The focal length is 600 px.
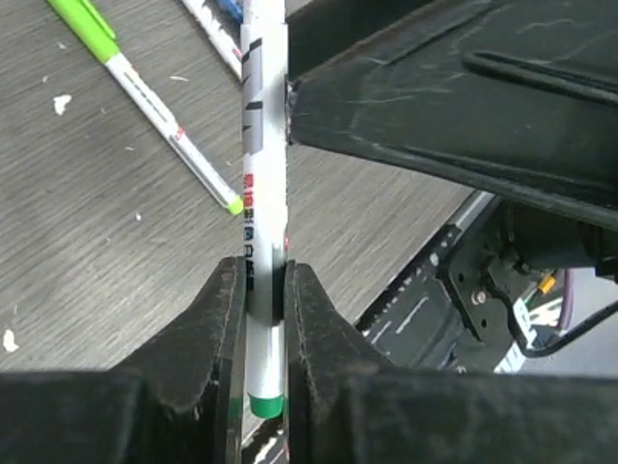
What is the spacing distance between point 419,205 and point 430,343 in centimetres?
9.4

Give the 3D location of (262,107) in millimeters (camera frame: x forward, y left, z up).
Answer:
(127, 10, 27)

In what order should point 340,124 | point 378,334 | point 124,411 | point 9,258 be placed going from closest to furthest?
1. point 124,411
2. point 340,124
3. point 9,258
4. point 378,334

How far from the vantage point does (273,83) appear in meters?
0.126

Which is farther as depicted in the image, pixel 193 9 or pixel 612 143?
pixel 193 9

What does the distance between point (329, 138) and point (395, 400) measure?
0.281ft

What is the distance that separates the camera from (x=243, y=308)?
0.451 ft

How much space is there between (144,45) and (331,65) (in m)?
0.209

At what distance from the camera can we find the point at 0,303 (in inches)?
9.47

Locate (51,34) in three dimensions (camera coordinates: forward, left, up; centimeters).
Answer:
(26.2, 11.8, 9.0)

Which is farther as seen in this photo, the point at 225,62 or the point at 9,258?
the point at 225,62

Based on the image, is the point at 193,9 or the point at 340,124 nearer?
the point at 340,124

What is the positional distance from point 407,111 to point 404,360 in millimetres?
301

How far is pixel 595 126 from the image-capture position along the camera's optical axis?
0.125 metres

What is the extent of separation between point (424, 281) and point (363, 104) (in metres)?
0.313

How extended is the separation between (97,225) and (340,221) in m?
0.154

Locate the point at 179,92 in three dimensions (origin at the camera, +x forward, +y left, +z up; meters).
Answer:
(0.305, 0.067, 0.072)

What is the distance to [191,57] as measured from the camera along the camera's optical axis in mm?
311

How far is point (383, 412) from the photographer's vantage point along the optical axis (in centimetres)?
3.9

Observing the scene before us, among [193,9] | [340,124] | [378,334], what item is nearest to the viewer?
[340,124]

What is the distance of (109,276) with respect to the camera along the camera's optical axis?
27.2cm

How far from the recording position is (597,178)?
0.430 feet

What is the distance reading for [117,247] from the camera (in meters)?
0.275
